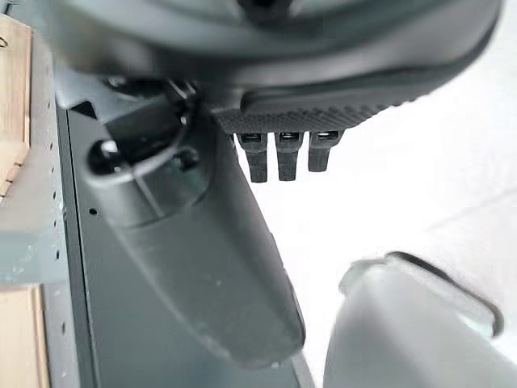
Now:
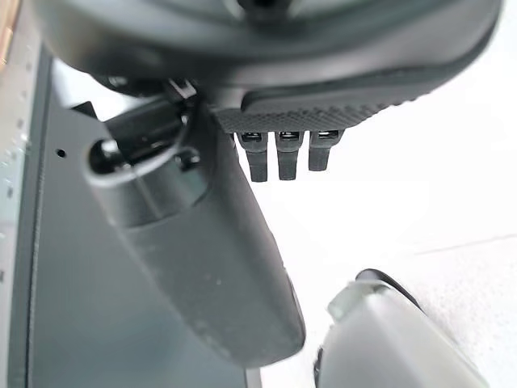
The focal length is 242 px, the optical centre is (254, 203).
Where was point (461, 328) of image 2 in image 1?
[498, 289]
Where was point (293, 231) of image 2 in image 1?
[311, 233]
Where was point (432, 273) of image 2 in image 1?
[455, 242]
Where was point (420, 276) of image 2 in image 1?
[444, 248]
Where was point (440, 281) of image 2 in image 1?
[465, 248]
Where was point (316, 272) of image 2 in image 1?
[342, 268]
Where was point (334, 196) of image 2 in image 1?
[341, 191]
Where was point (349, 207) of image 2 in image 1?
[358, 198]
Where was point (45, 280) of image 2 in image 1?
[101, 323]
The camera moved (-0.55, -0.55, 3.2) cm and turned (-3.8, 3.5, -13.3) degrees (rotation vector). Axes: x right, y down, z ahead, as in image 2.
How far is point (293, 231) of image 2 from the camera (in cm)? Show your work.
Same point in image 1: (311, 233)
Lens distortion: small
Without the rotation = (311, 233) rotated by (3.8, -3.5, 13.3) degrees = (289, 227)
Parallax in x = 289 - 293 = -4 px, too small to triangulate
Depth by eye ≈ 59.0 cm
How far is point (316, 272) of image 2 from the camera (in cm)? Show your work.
Same point in image 1: (342, 268)
Lens distortion: small
Without the rotation = (342, 268) rotated by (3.8, -3.5, 13.3) degrees = (310, 266)
Parallax in x = 310 - 316 = -6 px, too small to triangulate
Depth by eye ≈ 54.8 cm
